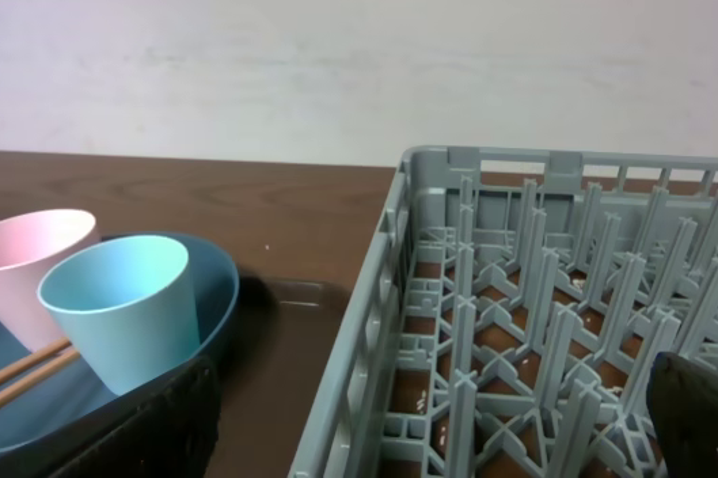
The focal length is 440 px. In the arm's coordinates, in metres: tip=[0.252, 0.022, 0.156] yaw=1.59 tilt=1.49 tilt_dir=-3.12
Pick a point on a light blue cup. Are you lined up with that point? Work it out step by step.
Light blue cup: pixel (122, 308)
Spot straight below the gripper: below the image
Offset right in the image ≈ -0.156 m
Offset up in the image ≈ 0.110 m
Image right, in the arm's axes = (cos(yaw), sin(yaw)) = (cos(1.59), sin(1.59)) = (-0.019, 1.000)
Image up, in the arm's axes = (-sin(yaw), cos(yaw)) = (-1.000, -0.019)
Move = offset right * image right + offset up * image up = -0.156 * (-0.019, 1.000) + 0.110 * (-1.000, -0.019) = (-0.107, -0.158) m
Goal = tip + move = (0.252, 0.022) + (-0.107, -0.158) = (0.145, -0.136) m
Length of the move = sqrt((-0.107)^2 + (-0.158)^2) = 0.191 m
Lined up (within 0.02 m)? 0.191 >= 0.02, so no
